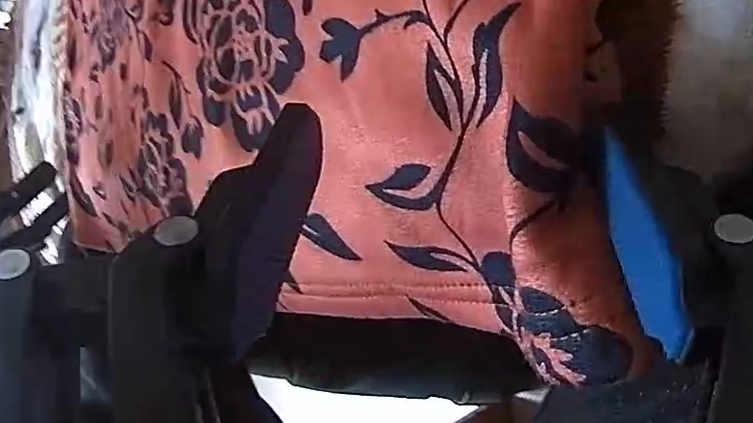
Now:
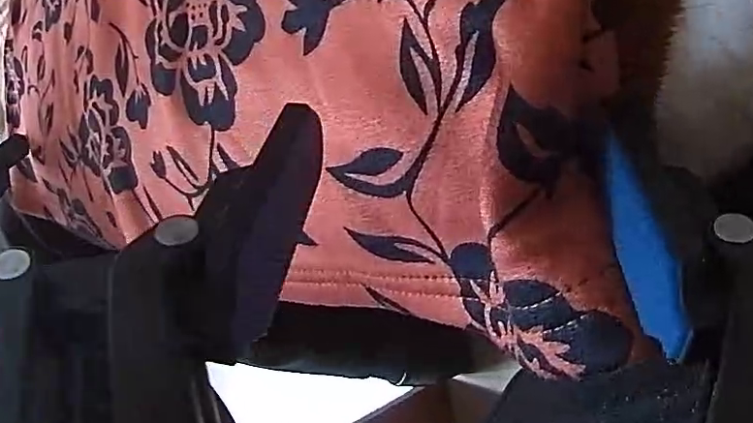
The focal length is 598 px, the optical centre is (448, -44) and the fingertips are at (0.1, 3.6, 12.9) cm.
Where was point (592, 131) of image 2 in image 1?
[595, 138]
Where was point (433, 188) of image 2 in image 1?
[459, 200]
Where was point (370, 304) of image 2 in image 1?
[414, 315]
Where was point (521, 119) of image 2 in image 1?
[524, 129]
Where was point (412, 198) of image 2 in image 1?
[441, 210]
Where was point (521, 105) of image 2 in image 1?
[524, 115]
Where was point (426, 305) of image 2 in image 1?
[464, 312]
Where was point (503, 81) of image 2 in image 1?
[509, 95]
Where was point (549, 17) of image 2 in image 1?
[548, 32]
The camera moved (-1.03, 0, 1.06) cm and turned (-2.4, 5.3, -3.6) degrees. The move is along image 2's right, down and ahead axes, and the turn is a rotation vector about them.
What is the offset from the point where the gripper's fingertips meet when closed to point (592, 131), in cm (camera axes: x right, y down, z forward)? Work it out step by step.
In image 1: (595, 138)
Lens distortion: small
With the camera's turn undone = (595, 138) rotated by (2.4, -5.3, 3.6) degrees = (526, 115)
Parallax in x = 526 − 592 = -66 px
Pixels from centre = 526 − 448 = 78 px
Depth = (focal length × move right − pixels from centre × move ahead) ÷ parallax = (598 × (-1.03) − 78 × 1.06) ÷ (-66) = (-615.94 − 82.68) ÷ (-66) = -698.62 ÷ (-66) = 10.6 cm
Right of the camera ≈ 2.7 cm
Down from the camera ≈ 3.3 cm
Offset = (right, down, depth) − fingertips = (2.7, 3.3, 10.6) − (0.1, 3.6, 12.9) = (2.6, -0.3, -2.3) cm
Is that point where the fingertips would close? maybe
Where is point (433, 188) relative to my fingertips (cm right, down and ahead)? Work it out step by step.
In image 1: (459, 200)
Lens distortion: small
With the camera's turn undone = (459, 200) rotated by (2.4, -5.3, 3.6) degrees = (389, 171)
Parallax in x = 389 − 433 = -44 px
Pixels from centre = 389 − 448 = -59 px
Depth = (focal length × move right − pixels from centre × move ahead) ÷ parallax = (598 × (-1.03) − (-59) × 1.06) ÷ (-44) = (-615.94 − (-62.54)) ÷ (-44) = -553.4 ÷ (-44) = 12.6 cm
Right of the camera ≈ -0.3 cm
Down from the camera ≈ 5.2 cm
Offset = (right, down, depth) − fingertips = (-0.3, 5.2, 12.6) − (0.1, 3.6, 12.9) = (-0.4, 1.6, -0.3) cm
Is that point where the fingertips would close? maybe
